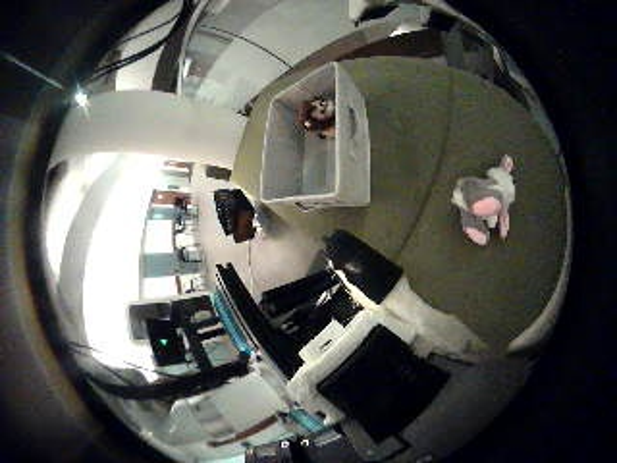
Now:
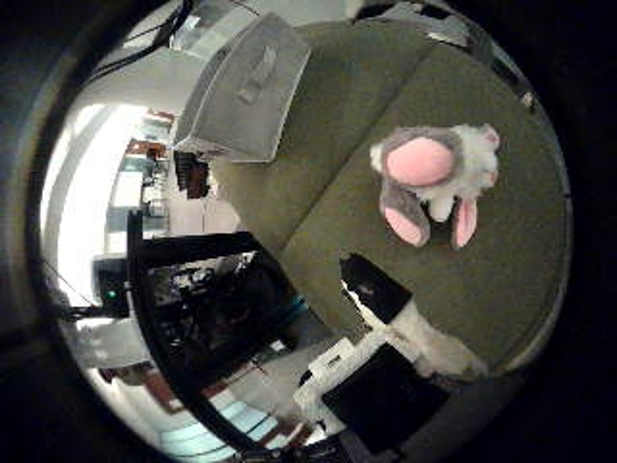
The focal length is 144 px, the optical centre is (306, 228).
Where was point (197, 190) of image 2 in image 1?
[246, 233]
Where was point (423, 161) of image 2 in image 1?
[490, 206]
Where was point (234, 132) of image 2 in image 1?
[352, 187]
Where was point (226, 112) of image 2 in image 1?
[347, 171]
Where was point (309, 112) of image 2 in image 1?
[388, 161]
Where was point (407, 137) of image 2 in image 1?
[481, 194]
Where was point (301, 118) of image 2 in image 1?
[383, 166]
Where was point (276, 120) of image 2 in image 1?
[366, 170]
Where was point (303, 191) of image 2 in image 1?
[402, 225]
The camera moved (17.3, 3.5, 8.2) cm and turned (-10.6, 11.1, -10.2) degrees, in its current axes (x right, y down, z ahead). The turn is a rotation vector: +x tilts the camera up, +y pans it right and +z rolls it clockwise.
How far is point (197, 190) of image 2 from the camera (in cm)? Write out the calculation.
Match in image 1: (246, 233)
Lens distortion: too large to triangulate
Estimated depth ≈ 107.1 cm
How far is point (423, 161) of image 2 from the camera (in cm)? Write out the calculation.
Match in image 1: (490, 206)
Lens distortion: too large to triangulate
Estimated depth ≈ 7.3 cm
